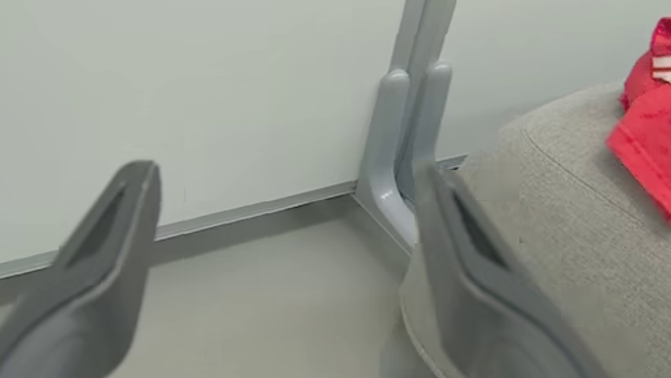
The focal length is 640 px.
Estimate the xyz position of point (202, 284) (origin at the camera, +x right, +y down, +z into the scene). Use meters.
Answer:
(-0.163, 0.117, 0.771)

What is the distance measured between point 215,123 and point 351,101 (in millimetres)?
178

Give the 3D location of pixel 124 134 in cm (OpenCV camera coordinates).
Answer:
(-20.9, -5.6, 62.0)

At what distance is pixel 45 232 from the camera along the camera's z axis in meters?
0.631

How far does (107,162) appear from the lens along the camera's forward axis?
24.62 inches

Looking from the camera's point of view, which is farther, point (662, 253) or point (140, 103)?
point (140, 103)

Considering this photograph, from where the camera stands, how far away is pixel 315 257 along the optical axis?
33.43 inches

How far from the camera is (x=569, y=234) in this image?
1.497 ft

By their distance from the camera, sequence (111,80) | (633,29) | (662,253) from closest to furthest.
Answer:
(662,253) < (111,80) < (633,29)

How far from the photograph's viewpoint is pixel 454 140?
3.033 feet

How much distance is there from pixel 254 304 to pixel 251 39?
1.027 ft

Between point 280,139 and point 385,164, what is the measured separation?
0.160m

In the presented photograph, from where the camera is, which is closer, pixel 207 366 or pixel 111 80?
pixel 111 80

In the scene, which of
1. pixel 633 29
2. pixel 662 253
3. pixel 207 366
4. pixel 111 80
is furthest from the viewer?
pixel 633 29

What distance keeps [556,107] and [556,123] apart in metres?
0.032

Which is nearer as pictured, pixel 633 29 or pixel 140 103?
pixel 140 103

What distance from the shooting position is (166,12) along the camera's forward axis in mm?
574

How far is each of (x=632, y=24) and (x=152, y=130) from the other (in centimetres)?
74.4

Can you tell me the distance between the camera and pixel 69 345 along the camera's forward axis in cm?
7.7

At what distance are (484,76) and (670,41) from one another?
0.410 meters

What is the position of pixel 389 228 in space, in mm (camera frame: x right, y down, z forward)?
(67, 49, 813)

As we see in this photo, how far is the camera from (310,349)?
2.363 ft

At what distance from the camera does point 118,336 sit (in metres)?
0.089
